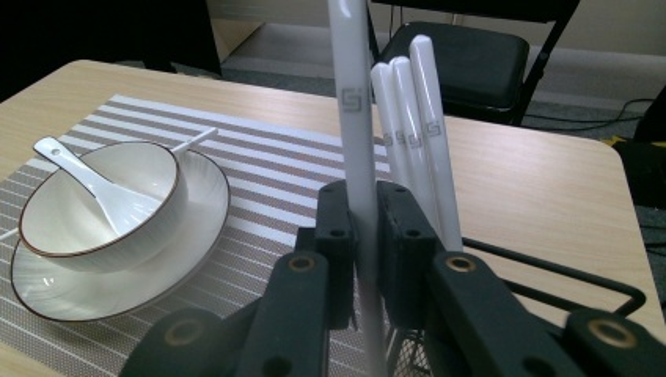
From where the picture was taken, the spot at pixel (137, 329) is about 26 cm away.
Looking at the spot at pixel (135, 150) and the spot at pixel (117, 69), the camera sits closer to the spot at pixel (135, 150).
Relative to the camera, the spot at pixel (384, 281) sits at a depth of 9 cm.
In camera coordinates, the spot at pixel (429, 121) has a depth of 12 cm.
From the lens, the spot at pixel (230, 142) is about 40 cm away.
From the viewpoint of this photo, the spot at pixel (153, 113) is 46 cm away.
